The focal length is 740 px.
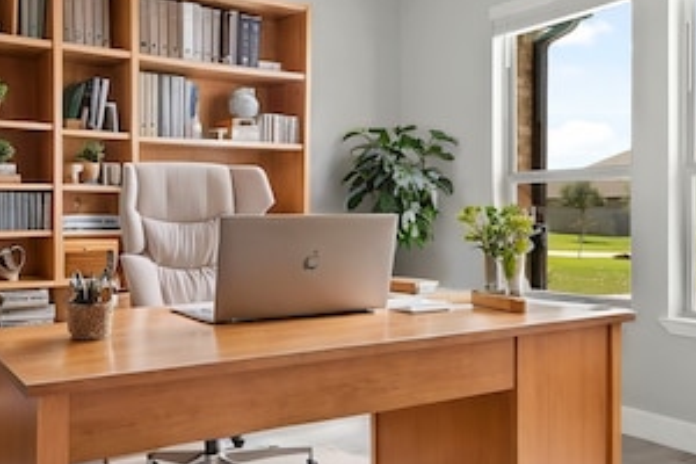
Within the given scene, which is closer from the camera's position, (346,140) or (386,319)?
(386,319)

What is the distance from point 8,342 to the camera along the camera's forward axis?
5.39 ft

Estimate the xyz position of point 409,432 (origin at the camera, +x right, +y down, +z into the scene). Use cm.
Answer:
(18, 61, 225)

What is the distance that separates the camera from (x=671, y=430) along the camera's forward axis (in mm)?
3335

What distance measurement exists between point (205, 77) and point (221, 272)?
2.30 metres

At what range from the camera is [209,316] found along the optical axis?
6.37 ft

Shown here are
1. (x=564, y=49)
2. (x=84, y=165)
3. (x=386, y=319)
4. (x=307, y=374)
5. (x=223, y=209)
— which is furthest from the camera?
(x=564, y=49)

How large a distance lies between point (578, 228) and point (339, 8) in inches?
75.3

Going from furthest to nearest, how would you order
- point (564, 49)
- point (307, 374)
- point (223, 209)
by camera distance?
point (564, 49) → point (223, 209) → point (307, 374)

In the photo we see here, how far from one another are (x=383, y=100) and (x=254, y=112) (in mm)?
1187

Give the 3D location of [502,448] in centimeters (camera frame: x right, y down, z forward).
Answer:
(39, 56, 194)

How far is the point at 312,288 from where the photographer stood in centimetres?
190

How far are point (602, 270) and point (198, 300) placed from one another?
2122 millimetres

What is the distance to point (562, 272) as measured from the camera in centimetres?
398

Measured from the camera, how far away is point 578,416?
206 cm

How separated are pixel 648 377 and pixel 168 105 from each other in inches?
101

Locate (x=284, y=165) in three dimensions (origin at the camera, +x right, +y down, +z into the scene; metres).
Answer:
(-0.36, -0.36, 4.02)

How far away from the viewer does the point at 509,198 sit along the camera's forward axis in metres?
4.19

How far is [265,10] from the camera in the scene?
3.92 meters

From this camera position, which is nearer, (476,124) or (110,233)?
(110,233)

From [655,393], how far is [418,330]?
2073 mm

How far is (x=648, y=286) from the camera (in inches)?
136

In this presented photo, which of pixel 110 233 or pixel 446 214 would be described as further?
pixel 446 214
